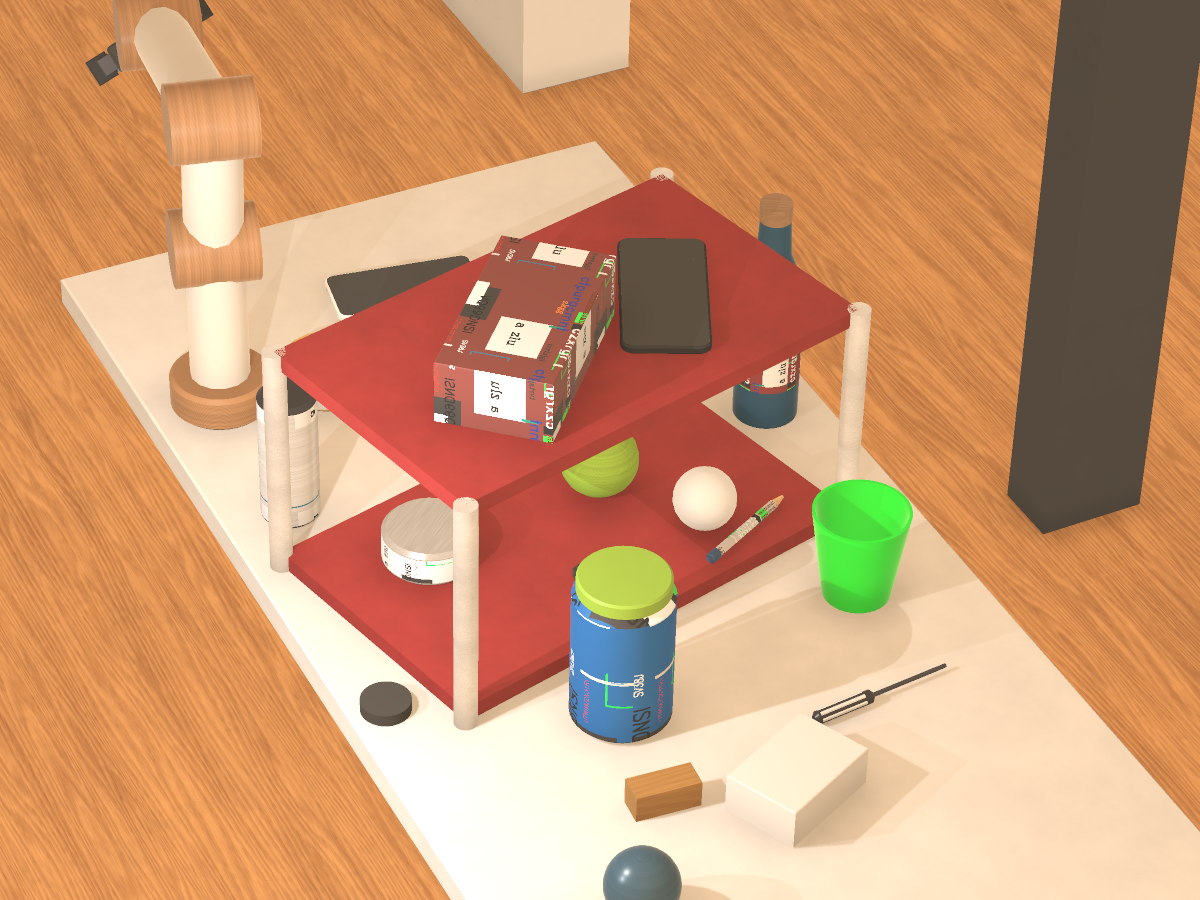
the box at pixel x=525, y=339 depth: 3.19 m
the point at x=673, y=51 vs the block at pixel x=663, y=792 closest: the block at pixel x=663, y=792
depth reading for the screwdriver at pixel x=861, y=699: 3.27 m
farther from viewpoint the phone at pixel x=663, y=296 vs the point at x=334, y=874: the point at x=334, y=874
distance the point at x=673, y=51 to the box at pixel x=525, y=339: 2.59 m
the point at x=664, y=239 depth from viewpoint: 3.39 m
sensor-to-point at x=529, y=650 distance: 3.31 m
